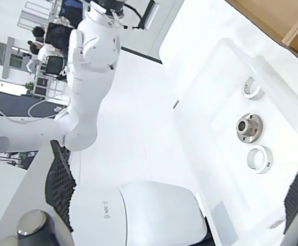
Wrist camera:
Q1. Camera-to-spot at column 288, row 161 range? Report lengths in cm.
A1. 36.9cm

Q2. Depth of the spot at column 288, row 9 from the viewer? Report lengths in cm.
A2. 42.4cm

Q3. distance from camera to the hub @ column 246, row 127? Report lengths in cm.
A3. 43.4cm

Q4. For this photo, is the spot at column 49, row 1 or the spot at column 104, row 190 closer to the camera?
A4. The spot at column 104, row 190

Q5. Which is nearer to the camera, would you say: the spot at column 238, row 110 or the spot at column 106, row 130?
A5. The spot at column 238, row 110

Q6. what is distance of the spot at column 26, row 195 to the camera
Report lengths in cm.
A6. 9.7cm

